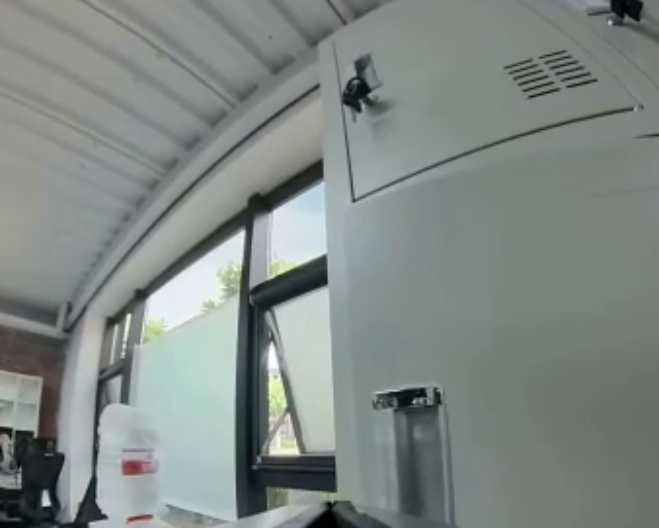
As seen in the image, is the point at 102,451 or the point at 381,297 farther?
the point at 102,451

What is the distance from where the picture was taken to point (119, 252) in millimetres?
2256

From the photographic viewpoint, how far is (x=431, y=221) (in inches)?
8.49

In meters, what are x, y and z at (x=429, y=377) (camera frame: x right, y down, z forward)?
(0.061, 0.065, 0.161)

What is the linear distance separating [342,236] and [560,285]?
0.174 m

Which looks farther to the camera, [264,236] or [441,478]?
[264,236]

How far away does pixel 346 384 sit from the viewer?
0.650 feet

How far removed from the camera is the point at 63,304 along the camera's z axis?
3.048 metres

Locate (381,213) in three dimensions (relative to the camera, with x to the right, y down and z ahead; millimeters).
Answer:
(42, -43, 249)

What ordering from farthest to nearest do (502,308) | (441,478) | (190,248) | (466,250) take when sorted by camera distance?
(190,248)
(466,250)
(502,308)
(441,478)

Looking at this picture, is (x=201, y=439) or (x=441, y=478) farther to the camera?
(x=201, y=439)

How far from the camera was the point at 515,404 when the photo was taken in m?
0.127

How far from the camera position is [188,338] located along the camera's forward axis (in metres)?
1.816

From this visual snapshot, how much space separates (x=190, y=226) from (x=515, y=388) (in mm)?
2176

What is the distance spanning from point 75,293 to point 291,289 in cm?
328.6

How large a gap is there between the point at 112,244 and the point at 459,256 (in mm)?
2937

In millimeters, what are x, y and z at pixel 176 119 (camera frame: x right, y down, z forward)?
(-883, -895, 1674)

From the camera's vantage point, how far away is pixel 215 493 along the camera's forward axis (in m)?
1.174

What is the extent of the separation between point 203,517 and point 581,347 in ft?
6.183

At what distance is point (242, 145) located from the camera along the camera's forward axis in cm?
161.7

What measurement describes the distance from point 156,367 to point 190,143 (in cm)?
158.1

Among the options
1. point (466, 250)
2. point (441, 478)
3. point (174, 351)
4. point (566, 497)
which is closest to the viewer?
point (566, 497)

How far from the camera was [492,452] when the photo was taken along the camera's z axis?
0.119 meters
